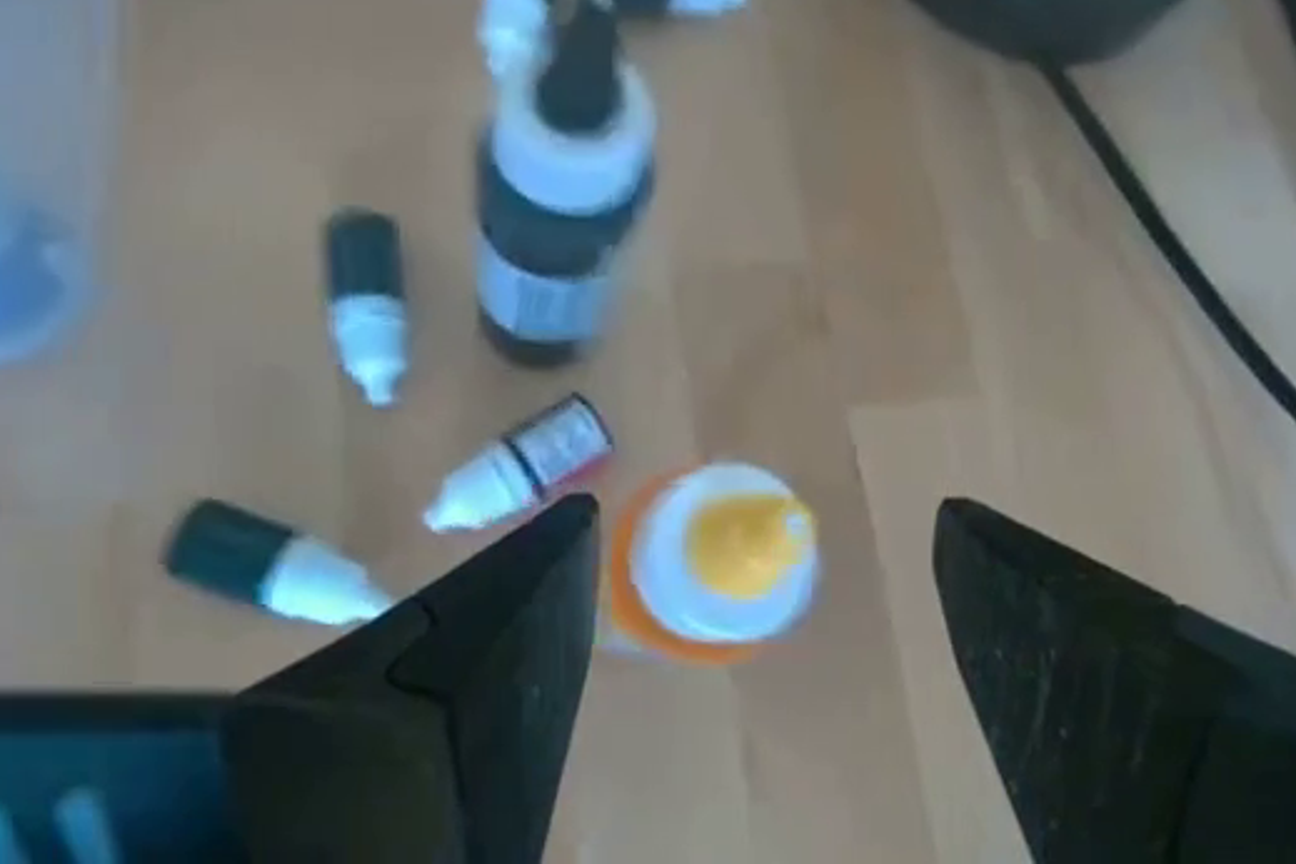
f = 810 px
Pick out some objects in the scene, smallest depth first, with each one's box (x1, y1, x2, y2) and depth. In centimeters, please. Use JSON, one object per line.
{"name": "bottle with yellow cap", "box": [599, 462, 819, 664], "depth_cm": 11.6}
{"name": "small white dropper bottle", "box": [165, 499, 395, 627], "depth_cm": 17.6}
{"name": "small white dropper bottle", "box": [327, 210, 407, 407], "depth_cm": 19.9}
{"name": "small white dropper bottle", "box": [422, 395, 614, 532], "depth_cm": 20.1}

